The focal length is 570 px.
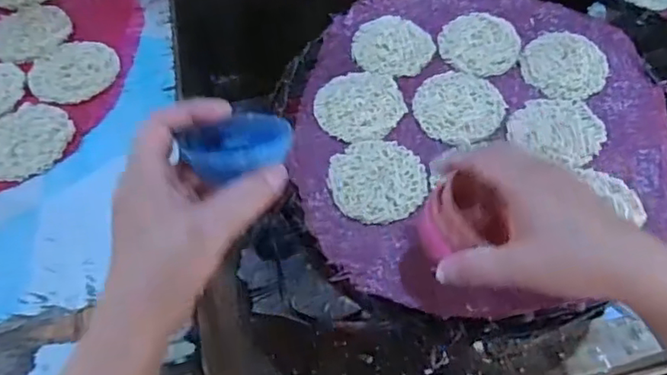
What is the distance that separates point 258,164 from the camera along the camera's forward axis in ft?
1.001

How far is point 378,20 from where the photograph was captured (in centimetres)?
57.1

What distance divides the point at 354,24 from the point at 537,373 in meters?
0.415

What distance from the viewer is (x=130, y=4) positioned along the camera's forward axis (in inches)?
24.37

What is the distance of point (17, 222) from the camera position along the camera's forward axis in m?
0.472

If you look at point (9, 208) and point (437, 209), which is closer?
point (437, 209)

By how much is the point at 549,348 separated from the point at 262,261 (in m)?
0.340

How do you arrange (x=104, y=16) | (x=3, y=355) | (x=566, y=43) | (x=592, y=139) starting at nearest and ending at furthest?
(x=3, y=355)
(x=592, y=139)
(x=566, y=43)
(x=104, y=16)

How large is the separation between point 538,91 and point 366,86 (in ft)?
0.528

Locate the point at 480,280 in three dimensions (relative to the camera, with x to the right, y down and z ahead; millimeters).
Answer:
(88, 54, 336)

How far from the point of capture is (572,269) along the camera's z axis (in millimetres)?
303

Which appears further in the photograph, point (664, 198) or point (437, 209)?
point (664, 198)

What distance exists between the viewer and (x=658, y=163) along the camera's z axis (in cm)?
45.1

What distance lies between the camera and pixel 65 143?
0.516 metres

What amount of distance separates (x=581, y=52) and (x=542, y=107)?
0.259 ft

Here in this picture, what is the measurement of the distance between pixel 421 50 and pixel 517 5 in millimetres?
122

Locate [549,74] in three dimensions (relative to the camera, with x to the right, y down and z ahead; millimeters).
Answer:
(204, -106, 516)

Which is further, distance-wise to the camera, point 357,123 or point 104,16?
point 104,16

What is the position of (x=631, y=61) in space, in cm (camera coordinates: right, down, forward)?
(28.7, -12.1, 51.9)

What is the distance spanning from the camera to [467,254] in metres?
0.341

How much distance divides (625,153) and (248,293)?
433mm

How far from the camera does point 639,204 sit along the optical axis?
0.432 m

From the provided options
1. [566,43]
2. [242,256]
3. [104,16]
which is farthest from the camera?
[242,256]
